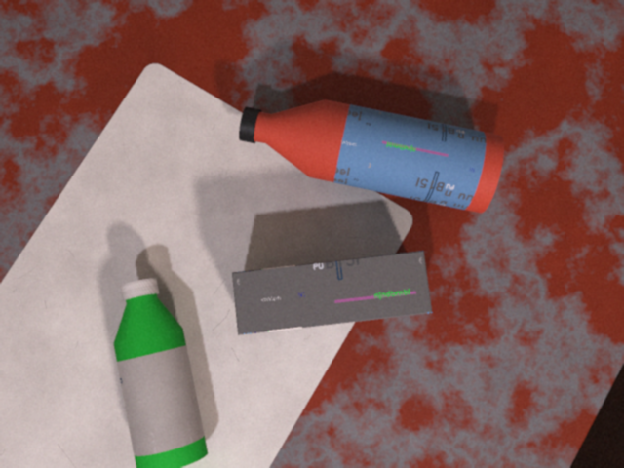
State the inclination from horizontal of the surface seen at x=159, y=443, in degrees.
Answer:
1
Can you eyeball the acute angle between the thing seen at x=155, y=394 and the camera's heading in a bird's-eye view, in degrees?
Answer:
12
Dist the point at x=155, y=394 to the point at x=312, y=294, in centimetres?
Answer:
15
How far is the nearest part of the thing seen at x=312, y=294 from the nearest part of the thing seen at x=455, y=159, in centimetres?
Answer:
5
